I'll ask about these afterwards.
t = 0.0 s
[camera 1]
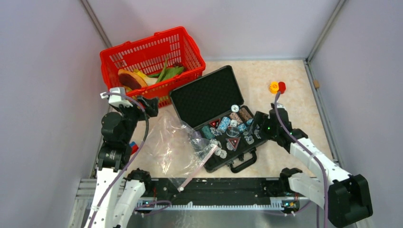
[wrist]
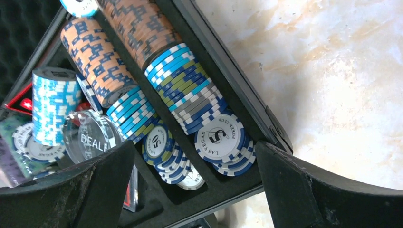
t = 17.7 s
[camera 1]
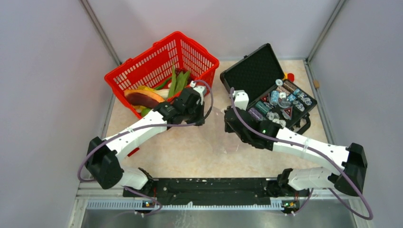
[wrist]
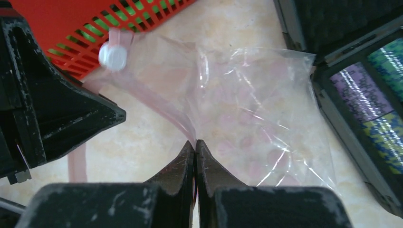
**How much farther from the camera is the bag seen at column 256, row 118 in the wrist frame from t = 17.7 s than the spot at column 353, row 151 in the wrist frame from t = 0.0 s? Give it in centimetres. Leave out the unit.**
16.0

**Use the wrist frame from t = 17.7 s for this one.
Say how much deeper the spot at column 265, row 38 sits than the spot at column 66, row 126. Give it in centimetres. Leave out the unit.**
17.9

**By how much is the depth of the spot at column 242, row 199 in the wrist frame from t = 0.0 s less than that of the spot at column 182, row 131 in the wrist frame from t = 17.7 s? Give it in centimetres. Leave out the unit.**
19.0

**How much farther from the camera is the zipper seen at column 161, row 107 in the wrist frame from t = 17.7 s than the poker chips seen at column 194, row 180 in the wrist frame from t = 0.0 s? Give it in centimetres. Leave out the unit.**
17.8

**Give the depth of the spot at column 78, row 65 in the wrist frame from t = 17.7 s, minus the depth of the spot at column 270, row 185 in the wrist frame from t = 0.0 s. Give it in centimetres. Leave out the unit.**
22.0

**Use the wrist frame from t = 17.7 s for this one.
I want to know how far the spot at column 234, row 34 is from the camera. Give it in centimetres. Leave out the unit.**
35.0

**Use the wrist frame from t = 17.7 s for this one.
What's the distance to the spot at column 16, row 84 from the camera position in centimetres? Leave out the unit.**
11.2

